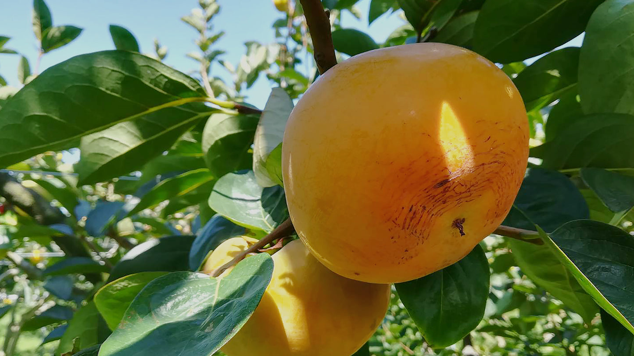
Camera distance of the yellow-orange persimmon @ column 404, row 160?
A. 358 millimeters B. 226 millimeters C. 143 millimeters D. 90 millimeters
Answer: C
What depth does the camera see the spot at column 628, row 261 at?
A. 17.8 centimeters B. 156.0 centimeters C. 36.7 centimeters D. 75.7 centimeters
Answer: A
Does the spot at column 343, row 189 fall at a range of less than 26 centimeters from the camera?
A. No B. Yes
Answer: B
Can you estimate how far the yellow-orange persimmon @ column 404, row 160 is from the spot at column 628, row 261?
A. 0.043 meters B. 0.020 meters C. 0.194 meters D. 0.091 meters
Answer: D
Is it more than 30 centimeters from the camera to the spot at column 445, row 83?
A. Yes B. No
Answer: B
